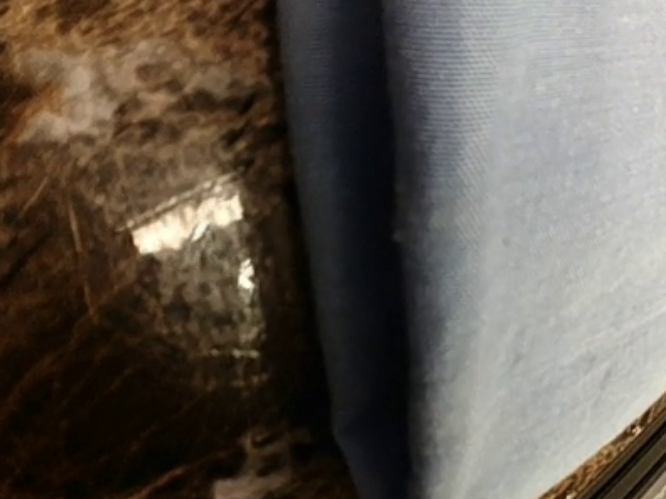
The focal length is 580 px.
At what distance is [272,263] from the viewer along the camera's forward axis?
6.5 centimetres

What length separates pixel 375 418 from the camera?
0.226 feet

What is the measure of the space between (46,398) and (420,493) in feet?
0.16

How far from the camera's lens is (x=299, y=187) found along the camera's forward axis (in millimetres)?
63

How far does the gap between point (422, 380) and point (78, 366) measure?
39 millimetres

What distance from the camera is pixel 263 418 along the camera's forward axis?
73mm

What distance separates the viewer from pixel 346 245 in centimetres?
6.0

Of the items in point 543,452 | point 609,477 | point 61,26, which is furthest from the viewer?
point 609,477

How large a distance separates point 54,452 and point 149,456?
12 millimetres

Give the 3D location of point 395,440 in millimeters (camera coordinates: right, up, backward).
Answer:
(8, -24, -70)

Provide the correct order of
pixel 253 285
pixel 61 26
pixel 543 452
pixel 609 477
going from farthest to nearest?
1. pixel 609 477
2. pixel 543 452
3. pixel 253 285
4. pixel 61 26

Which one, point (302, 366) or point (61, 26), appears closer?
point (61, 26)

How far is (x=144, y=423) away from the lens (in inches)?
2.46

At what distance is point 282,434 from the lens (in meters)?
0.07

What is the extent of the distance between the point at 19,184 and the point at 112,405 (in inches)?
1.03

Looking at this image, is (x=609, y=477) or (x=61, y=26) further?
(x=609, y=477)

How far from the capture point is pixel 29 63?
0.144 ft

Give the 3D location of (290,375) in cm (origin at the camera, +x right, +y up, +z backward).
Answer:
(-0.5, -1.6, -7.3)

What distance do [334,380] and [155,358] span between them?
2.1 centimetres

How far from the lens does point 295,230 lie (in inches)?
2.59

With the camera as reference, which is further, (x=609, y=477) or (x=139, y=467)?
(x=609, y=477)

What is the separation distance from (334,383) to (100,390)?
0.091 feet

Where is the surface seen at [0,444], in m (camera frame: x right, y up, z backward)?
(-0.036, -0.020, -0.053)
